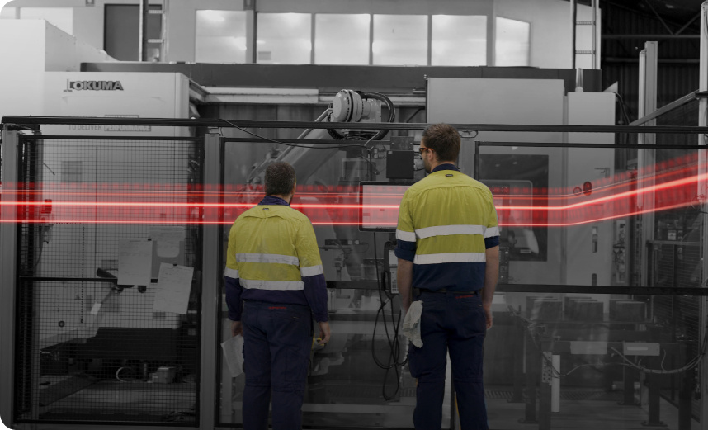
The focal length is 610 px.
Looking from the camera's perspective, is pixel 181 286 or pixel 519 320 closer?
pixel 181 286

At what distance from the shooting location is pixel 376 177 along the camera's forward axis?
4.27 m

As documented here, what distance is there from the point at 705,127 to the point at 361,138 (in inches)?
85.4

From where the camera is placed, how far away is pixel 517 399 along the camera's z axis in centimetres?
510

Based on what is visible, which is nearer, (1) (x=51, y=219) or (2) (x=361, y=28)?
(1) (x=51, y=219)

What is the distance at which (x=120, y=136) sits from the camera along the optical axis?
3.89m

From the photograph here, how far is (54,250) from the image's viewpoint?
13.5ft

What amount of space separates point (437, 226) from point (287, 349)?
1.05 meters

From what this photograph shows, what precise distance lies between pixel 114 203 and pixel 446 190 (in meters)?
2.27

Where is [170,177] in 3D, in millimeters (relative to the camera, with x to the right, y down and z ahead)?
(-1291, -267, 4266)

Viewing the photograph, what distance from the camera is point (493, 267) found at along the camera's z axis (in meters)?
3.17

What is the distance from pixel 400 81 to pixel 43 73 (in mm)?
3776

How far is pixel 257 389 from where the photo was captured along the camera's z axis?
133 inches

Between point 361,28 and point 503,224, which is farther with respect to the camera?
point 361,28

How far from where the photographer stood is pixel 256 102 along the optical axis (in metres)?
7.19

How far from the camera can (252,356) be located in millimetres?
3369

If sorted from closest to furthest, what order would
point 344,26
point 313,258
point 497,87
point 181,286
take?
point 313,258
point 181,286
point 497,87
point 344,26

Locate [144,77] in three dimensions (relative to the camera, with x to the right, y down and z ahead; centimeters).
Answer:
(-197, -130, 572)

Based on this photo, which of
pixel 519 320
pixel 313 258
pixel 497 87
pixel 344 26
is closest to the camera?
pixel 313 258

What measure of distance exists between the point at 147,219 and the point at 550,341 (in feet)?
9.60

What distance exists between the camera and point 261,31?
1356 cm

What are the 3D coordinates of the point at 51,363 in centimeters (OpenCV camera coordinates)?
(-200, 98, 402)

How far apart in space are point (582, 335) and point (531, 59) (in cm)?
1025
